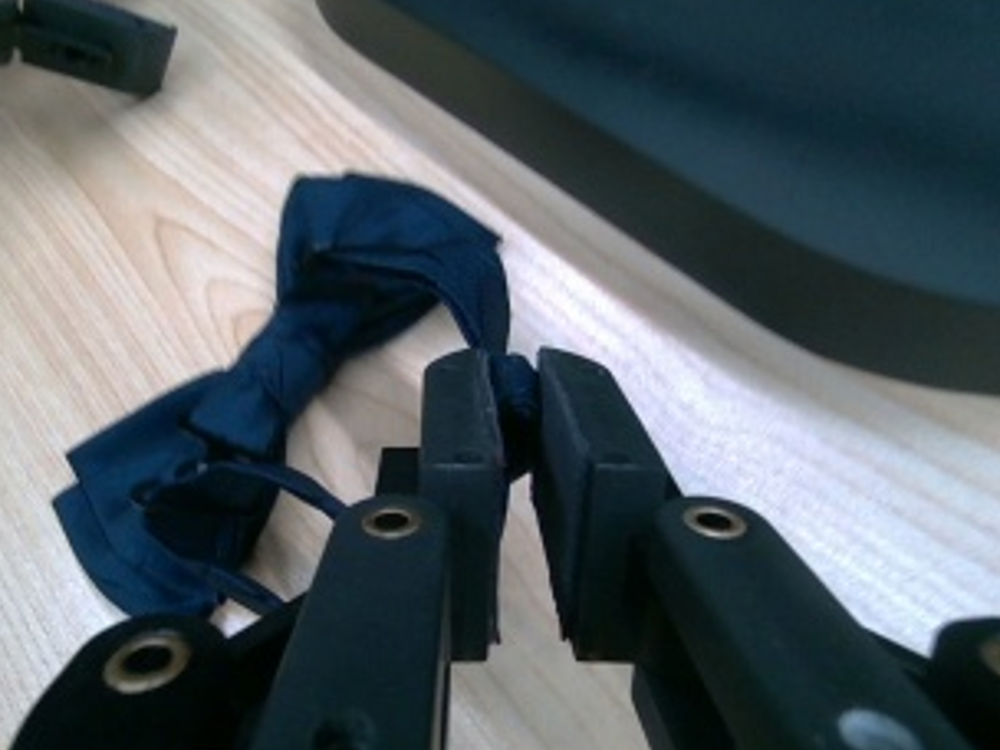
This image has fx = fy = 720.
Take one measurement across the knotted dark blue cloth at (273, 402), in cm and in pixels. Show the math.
Actual span ~ 11.8 cm
Endpoints: (76, 553), (492, 235)
Apparent span = sqrt((492 - 76)**2 + (553 - 235)**2) = 524 px
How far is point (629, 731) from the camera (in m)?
0.123
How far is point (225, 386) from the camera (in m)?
0.151
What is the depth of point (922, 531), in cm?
13.1
